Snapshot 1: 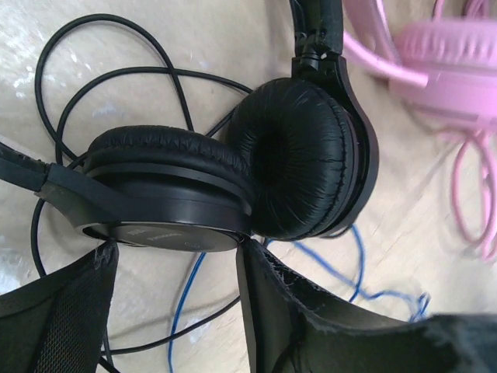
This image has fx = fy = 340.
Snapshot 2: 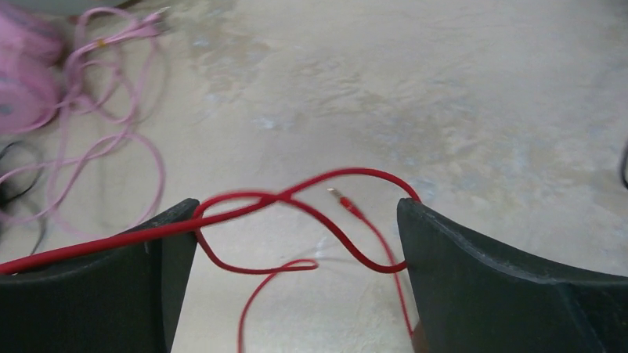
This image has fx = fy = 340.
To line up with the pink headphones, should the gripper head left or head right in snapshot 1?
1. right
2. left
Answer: 1
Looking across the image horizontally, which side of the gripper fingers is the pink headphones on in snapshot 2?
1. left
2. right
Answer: 1
